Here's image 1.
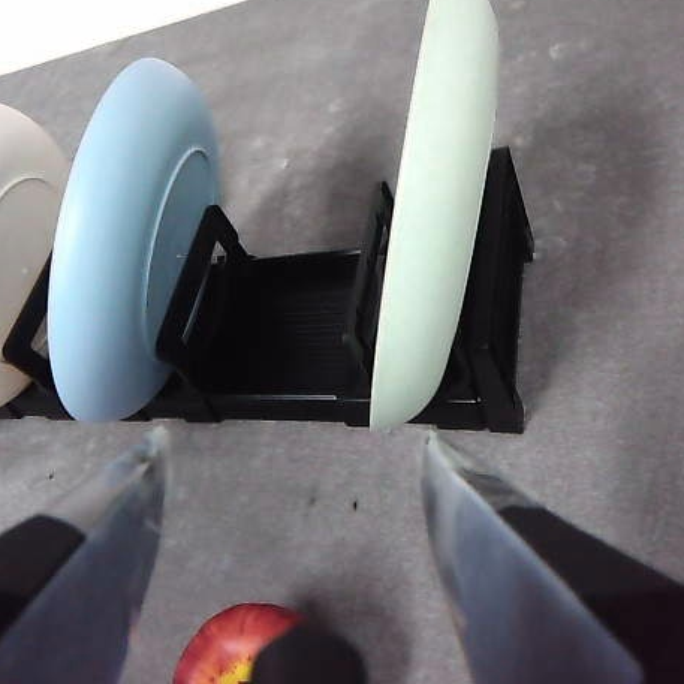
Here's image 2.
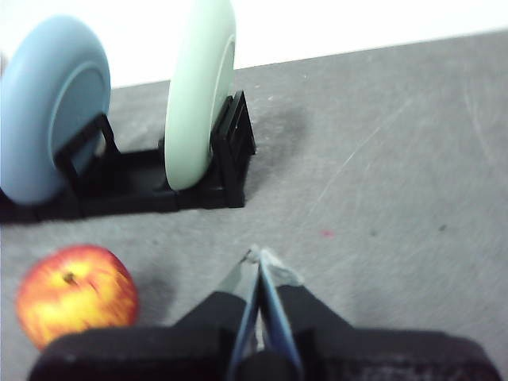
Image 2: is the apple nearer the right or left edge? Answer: left
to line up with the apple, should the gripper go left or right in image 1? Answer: left
